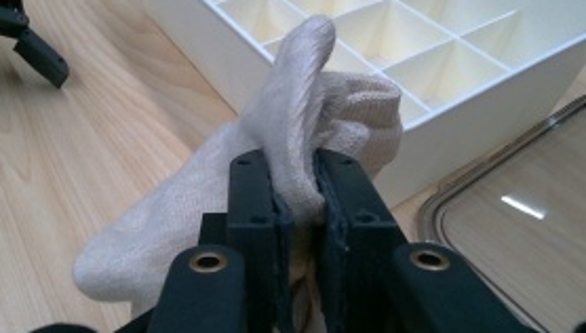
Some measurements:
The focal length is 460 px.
Q1. Guess how far the spot at pixel (479, 119) is from the lens. Use mm. Leave out the unit.
A1. 235

Q2. What's the depth to the spot at pixel (378, 133) in mm? Leave out the unit.
A2. 133

Q3. Is it the case that the spot at pixel (452, 169) lies farther from the camera than the spot at pixel (369, 119)? Write 1 for yes and 0 for no.
A3. 1

Q4. Pick the nearer of the spot at pixel (13, 230) and the spot at pixel (249, 3).
A4. spot at pixel (13, 230)

